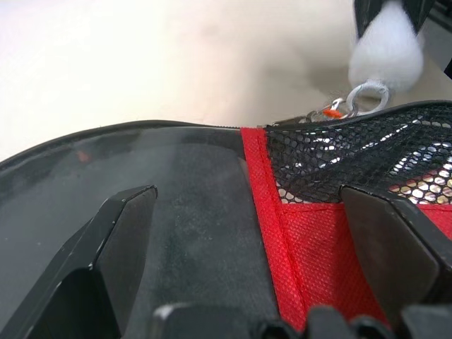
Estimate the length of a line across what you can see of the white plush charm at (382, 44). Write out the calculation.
Physical span ≈ 2.9 cm
Edge pixels: (358, 42), (420, 49)
Span in pixels = √((420 - 358)² + (49 - 42)²) = 62 px
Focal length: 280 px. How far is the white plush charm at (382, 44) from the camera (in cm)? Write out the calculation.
Distance from the camera = focal length · physical span / span in pixels = 280 · 2.9 / 62 = 13.1 cm
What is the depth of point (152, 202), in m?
0.097
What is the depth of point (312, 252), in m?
0.099
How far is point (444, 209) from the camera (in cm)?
9.9
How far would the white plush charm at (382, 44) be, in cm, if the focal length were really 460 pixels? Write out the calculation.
Distance from the camera = focal length · physical span / span in pixels = 460 · 2.9 / 62 = 21.5 cm
